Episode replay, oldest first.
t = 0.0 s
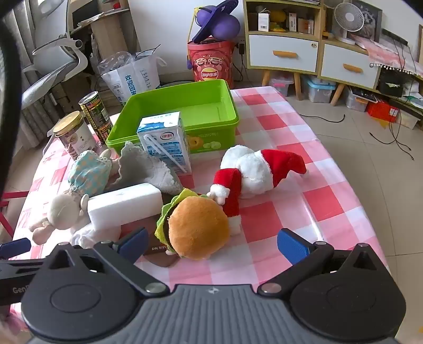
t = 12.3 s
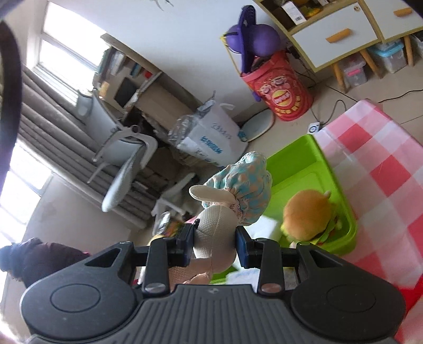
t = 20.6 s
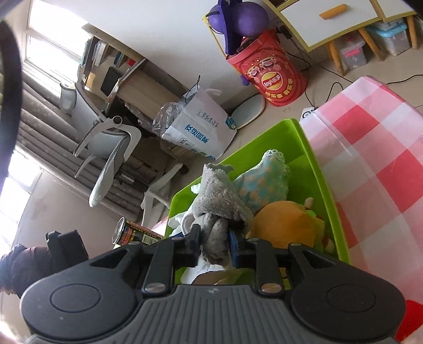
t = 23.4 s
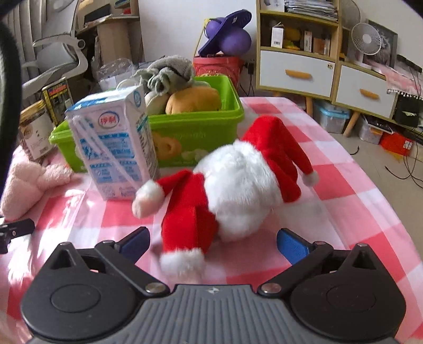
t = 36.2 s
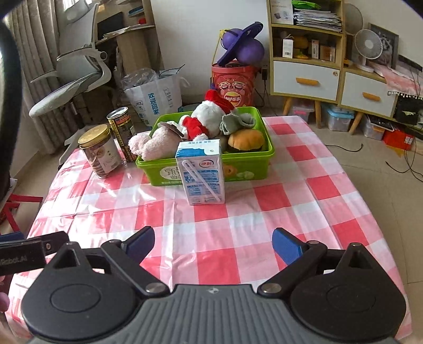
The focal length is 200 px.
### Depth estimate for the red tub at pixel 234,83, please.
102.2 cm.

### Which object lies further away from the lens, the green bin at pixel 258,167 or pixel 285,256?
The green bin at pixel 258,167.

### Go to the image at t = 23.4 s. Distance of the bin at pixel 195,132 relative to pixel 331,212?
15.8 cm.

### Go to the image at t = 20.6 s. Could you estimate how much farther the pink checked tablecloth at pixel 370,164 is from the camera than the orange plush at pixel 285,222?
2.5 cm.

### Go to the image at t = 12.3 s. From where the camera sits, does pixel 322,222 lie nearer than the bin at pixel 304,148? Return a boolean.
True

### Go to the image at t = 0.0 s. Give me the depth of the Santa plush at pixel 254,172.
25.5 cm.

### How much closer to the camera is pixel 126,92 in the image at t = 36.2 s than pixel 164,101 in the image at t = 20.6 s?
17.5 cm.

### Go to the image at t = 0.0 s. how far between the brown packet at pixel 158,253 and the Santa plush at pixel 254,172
16.7 cm.

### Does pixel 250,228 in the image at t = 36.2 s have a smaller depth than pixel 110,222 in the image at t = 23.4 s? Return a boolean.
False

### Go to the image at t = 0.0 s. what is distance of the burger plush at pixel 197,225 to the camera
19.7 cm.

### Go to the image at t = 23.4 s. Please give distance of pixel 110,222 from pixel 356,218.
24.4 cm.

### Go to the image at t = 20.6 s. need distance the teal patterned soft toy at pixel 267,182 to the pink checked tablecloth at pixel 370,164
12.9 cm.

